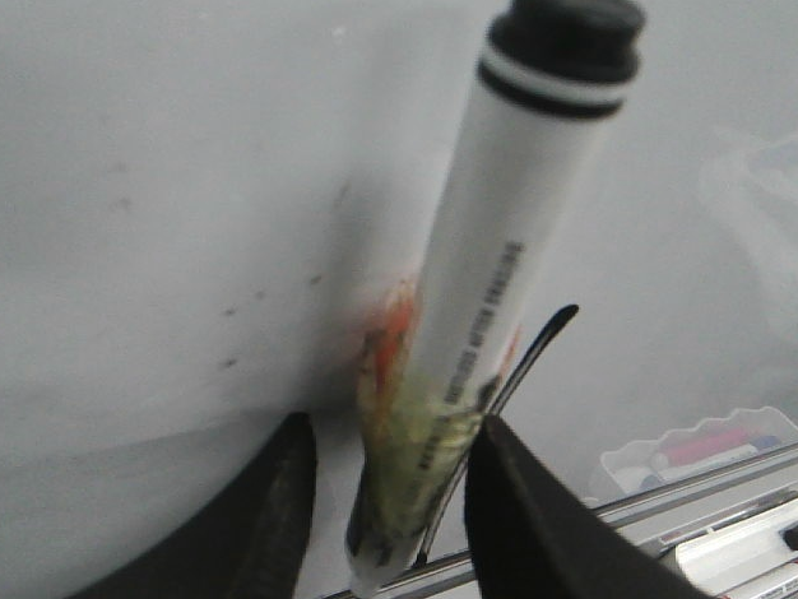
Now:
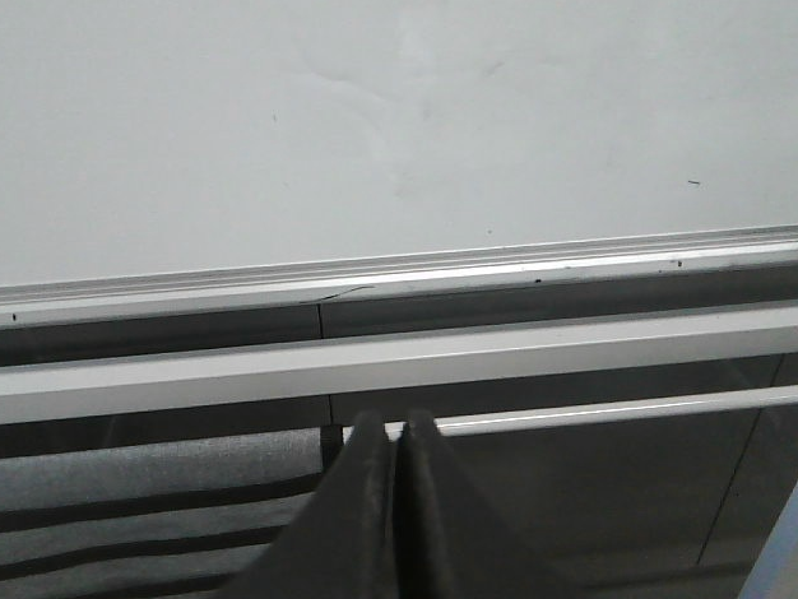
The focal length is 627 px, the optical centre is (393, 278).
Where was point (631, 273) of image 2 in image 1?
out of view
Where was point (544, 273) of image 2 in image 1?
out of view
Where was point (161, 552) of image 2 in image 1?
out of view
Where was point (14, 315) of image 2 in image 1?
out of view
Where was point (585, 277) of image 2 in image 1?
out of view
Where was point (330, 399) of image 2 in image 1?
out of view
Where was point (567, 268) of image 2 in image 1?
out of view
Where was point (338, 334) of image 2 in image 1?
out of view
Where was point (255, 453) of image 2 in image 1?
out of view
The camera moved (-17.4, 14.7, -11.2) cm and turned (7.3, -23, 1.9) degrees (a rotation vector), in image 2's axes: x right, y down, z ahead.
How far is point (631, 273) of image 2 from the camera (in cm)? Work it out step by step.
Match in image 1: out of view, so can't triangulate
Estimated depth ≈ 27.9 cm
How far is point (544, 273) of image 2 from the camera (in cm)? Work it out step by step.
Match in image 1: out of view, so can't triangulate
Estimated depth ≈ 27.5 cm
